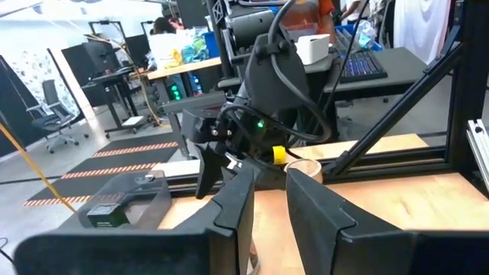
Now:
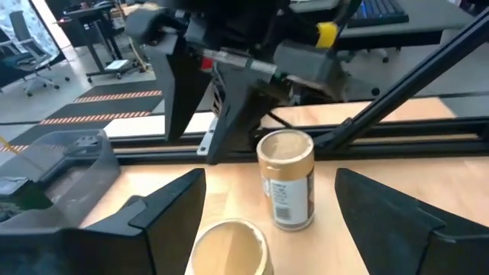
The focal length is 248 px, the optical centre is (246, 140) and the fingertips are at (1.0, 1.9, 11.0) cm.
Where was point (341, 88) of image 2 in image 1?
[341, 131]
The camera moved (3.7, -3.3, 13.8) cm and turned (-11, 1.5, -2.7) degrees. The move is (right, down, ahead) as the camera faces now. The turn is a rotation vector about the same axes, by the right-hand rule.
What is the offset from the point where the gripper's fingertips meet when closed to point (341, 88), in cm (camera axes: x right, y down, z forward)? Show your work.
In image 1: (341, 131)
Lens distortion: too large to triangulate
Estimated depth ≈ 16.2 cm
Right of the camera = (x - centre x) × depth / focal length = (341 - 246) × 16.2 / 248 = 6.2 cm
Down from the camera = (y - centre y) × depth / focal length = (88 - 140) × 16.2 / 248 = -3.4 cm
Offset = (right, down, depth) - fingertips = (6.2, -3.4, 16.2) - (1.0, 1.9, 11.0) = (5.2, -5.3, 5.2) cm
Between the fingers? no
